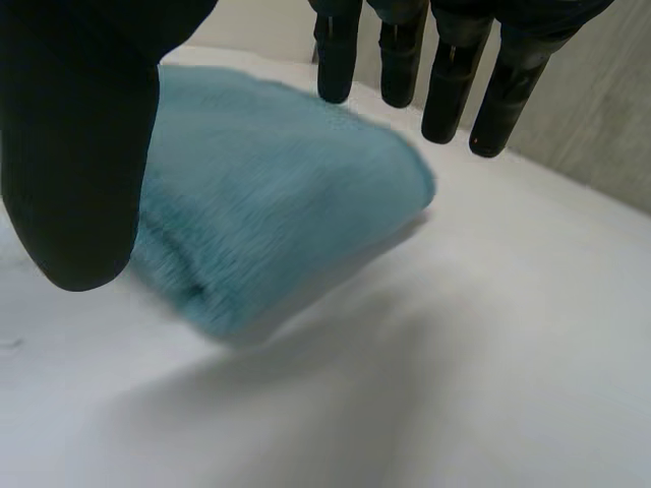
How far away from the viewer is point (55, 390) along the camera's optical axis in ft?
0.468

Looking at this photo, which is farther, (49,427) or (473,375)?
(473,375)

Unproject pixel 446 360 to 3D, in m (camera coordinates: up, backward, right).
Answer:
(-0.061, -0.203, 0.063)

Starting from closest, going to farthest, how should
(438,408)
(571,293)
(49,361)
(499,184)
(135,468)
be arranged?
(135,468) → (49,361) → (438,408) → (571,293) → (499,184)

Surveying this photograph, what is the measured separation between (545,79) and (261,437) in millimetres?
660

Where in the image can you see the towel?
[276,194]

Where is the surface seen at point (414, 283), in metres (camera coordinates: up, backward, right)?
(-0.027, -0.253, 0.058)

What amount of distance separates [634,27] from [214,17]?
641 millimetres

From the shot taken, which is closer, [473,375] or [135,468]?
[135,468]

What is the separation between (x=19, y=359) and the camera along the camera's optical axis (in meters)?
0.148

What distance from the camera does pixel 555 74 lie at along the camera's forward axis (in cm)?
58.9

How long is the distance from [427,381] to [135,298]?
0.143 m

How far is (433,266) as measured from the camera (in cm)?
27.4

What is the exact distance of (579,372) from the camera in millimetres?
220

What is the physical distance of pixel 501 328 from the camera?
0.773 ft

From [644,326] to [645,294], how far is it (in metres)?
0.061

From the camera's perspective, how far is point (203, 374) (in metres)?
0.163

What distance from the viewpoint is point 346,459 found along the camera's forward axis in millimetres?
149
